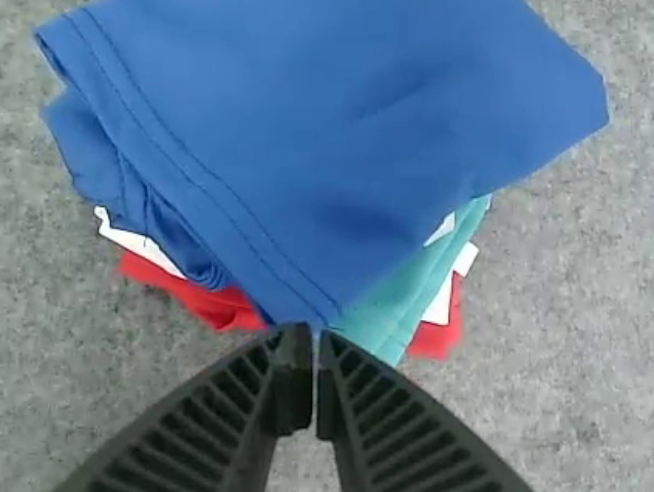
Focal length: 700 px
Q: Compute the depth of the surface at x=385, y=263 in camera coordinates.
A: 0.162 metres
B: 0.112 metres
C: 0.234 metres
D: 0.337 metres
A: C
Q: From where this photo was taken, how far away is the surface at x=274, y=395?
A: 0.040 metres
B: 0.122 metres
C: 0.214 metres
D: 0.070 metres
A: B
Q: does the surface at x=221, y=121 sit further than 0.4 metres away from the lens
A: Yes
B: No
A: B
